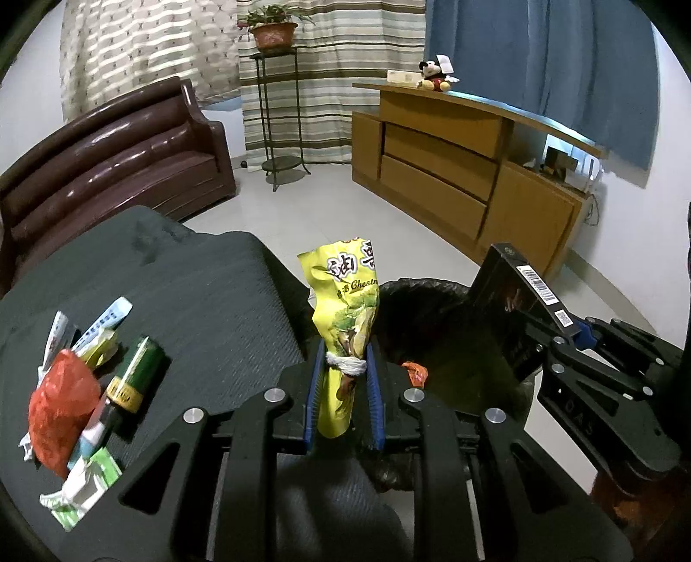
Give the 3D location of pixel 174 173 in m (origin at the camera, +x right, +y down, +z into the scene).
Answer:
(-0.991, -0.612, 1.216)

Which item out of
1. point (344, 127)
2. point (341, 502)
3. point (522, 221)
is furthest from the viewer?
point (344, 127)

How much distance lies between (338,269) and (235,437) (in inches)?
3.05

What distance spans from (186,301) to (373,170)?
1.434 metres

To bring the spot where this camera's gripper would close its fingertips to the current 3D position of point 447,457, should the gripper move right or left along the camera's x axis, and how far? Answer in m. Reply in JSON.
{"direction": "right", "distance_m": 0.025}

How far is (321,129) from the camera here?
1723mm

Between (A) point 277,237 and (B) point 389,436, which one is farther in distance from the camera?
(A) point 277,237

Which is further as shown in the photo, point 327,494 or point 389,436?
point 327,494

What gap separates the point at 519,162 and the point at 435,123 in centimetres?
36.8

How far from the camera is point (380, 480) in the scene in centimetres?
17.4

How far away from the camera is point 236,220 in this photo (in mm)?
1385

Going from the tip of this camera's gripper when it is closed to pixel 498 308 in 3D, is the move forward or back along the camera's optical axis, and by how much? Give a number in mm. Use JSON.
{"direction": "forward", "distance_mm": 23}

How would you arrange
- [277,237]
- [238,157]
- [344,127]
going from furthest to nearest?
[238,157] → [344,127] → [277,237]

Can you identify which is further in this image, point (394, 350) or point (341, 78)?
point (341, 78)

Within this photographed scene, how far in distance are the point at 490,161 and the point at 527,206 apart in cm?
21.0

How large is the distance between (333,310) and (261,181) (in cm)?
190.0

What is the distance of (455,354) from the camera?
333 millimetres

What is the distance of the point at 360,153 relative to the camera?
4.785 feet

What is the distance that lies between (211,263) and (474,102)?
92.2 cm

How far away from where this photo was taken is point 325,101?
1579 mm

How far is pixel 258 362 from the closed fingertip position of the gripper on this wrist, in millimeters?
54

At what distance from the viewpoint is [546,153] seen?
848 millimetres

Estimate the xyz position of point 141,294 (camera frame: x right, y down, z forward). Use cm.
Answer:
(-18.0, 1.3, 18.3)

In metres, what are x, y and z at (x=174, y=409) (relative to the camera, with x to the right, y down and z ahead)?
(-0.100, 0.075, 0.117)

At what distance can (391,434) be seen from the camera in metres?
0.063

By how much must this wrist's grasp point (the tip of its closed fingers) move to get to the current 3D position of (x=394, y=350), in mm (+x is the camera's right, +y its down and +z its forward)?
(70, 67, 239)

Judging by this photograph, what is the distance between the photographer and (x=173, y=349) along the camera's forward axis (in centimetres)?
14.7
